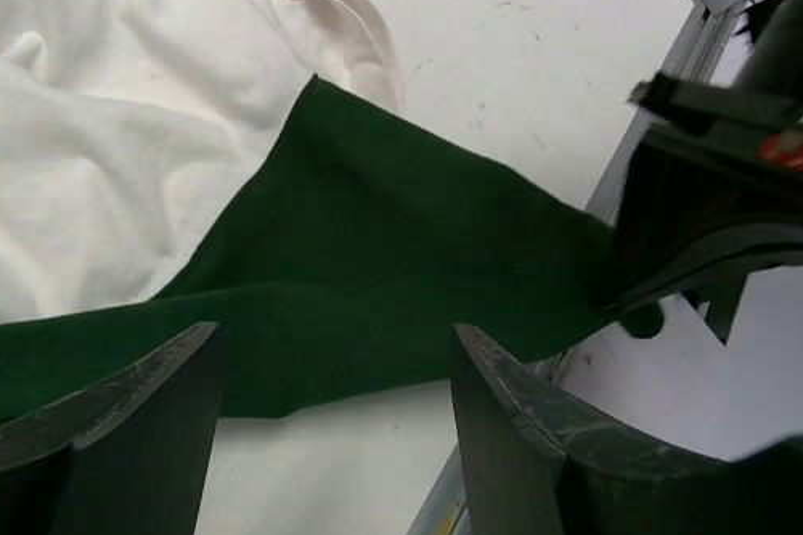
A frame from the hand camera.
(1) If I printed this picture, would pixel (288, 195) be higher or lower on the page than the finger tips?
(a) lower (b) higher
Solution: (b)
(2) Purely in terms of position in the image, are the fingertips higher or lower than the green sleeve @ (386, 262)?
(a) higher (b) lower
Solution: (b)
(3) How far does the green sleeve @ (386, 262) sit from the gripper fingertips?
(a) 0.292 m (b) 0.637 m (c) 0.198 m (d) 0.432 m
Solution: (c)
